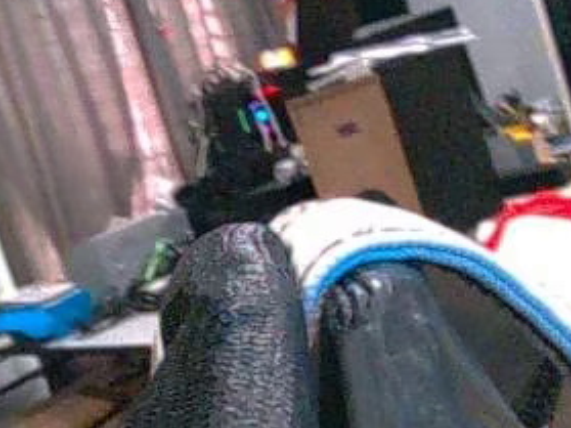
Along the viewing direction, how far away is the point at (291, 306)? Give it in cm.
Roughly 7.8 centimeters.
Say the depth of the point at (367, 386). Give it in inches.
Roughly 2.7 inches.
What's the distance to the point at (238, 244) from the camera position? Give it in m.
Roughly 0.088 meters.
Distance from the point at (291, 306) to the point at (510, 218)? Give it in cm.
Roughly 86.2 centimeters.
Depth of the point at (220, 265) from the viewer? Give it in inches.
Roughly 3.3 inches.
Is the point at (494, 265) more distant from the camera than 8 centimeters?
Yes.
